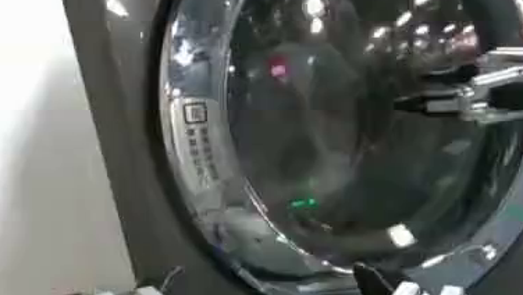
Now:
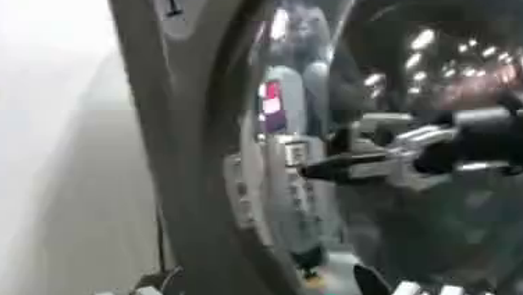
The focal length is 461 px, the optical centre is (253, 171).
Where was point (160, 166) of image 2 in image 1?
[104, 120]
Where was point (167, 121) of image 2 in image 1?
[109, 76]
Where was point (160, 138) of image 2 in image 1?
[103, 92]
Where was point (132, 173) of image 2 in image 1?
hidden
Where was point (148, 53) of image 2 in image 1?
[88, 6]
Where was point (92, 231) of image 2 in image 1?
[65, 186]
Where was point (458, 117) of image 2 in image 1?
moved
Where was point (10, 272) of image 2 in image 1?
out of view
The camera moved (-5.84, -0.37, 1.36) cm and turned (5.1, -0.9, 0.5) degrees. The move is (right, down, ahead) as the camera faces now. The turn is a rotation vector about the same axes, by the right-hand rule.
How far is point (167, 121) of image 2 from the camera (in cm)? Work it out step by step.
Match in image 1: (109, 76)
Lens distortion: small
Without the rotation = (109, 76) rotated by (-5.1, 0.9, -0.5) degrees = (118, 120)
Disparity in x = 118 - 167 = -49 px
Pixels from centre = 118 - 253 = -135 px
Depth = (focal length · move right - pixels from centre · move ahead) / disparity = (461 · (-5.84) - (-135) · 1.36) / (-49) = (-2692.24 - (-183.6)) / (-49) = -2508.64 / (-49) = 51.2 cm
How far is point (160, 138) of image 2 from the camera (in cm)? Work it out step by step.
Match in image 1: (103, 92)
Lens distortion: small
Without the rotation = (103, 92) rotated by (-5.1, 0.9, -0.5) degrees = (112, 135)
Disparity in x = 112 - 160 = -48 px
Pixels from centre = 112 - 253 = -141 px
Depth = (focal length · move right - pixels from centre · move ahead) / disparity = (461 · (-5.84) - (-141) · 1.36) / (-48) = (-2692.24 - (-191.76)) / (-48) = -2500.48 / (-48) = 52.1 cm
